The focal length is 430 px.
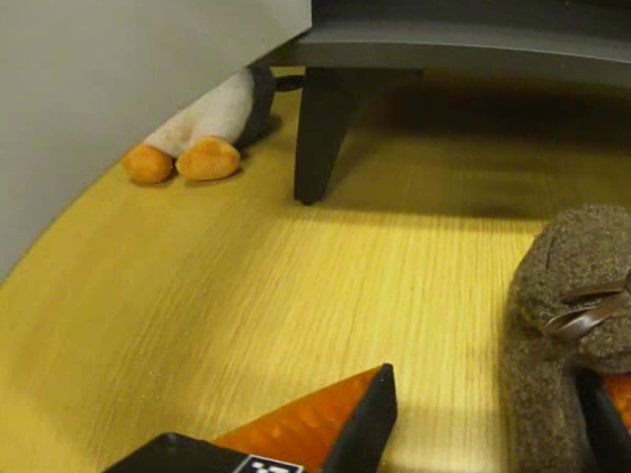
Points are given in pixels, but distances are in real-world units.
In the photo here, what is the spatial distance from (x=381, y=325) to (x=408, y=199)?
0.11 meters

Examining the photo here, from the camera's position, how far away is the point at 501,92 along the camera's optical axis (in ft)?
1.25

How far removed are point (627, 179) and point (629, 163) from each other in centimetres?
2.8

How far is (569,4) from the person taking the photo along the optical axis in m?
0.25

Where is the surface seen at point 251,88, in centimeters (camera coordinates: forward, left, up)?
(33.4, 6.2, 13.4)

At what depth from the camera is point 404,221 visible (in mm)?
257

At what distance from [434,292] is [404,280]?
0.061ft

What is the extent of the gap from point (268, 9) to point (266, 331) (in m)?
0.17

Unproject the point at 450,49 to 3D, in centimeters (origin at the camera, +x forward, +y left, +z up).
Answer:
(16.7, -5.6, 9.7)

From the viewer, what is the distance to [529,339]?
13.6cm

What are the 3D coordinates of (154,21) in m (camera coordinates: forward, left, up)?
(0.099, 0.053, 0.062)

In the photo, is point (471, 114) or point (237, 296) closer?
point (237, 296)

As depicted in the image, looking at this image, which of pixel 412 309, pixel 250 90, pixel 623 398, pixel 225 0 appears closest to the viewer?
pixel 623 398

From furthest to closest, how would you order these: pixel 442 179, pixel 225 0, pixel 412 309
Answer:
pixel 442 179 → pixel 412 309 → pixel 225 0

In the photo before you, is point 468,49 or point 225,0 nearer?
point 225,0

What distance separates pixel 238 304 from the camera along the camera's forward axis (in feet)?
0.76

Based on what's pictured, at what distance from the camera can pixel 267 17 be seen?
0.513 feet

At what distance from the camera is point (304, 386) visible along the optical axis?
187 mm

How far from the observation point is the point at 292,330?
0.21 metres

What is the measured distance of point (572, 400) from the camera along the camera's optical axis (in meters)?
0.11

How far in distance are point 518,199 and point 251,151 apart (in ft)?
0.72

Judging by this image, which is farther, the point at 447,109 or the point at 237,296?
the point at 447,109

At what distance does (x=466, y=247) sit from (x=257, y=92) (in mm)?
229
